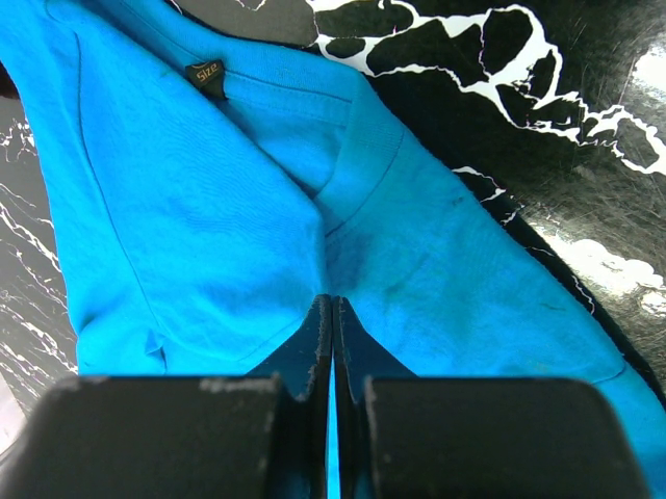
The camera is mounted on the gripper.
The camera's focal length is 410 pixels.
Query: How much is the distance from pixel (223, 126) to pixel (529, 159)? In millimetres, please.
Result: Straight line: 117 millimetres.
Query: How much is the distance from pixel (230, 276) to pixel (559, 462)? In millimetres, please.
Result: Straight line: 199 millimetres.
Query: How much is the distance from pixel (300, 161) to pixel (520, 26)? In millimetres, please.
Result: Straight line: 87 millimetres.
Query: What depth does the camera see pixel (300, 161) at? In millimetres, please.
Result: About 163 millimetres.
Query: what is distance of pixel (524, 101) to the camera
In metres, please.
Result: Looks like 0.120 metres.
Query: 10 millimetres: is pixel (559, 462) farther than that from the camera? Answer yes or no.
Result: Yes.
